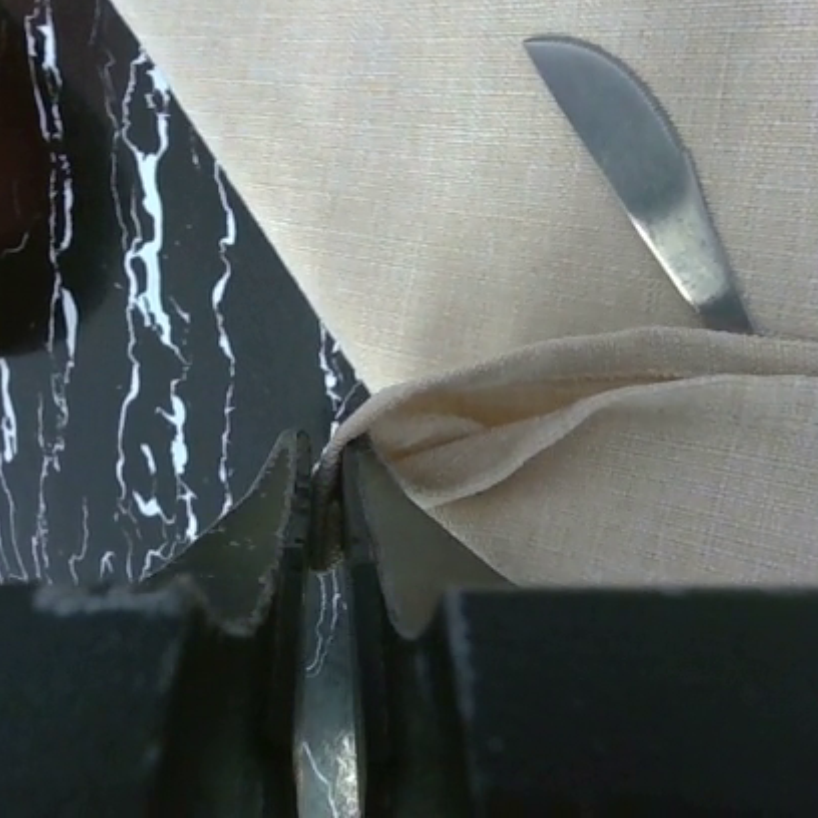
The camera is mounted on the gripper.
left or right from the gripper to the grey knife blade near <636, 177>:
Right.
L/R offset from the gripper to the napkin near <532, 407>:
4.0cm to the right.
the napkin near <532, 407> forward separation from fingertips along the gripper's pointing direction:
1.0cm.
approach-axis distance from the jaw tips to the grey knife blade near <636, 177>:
3.9cm.
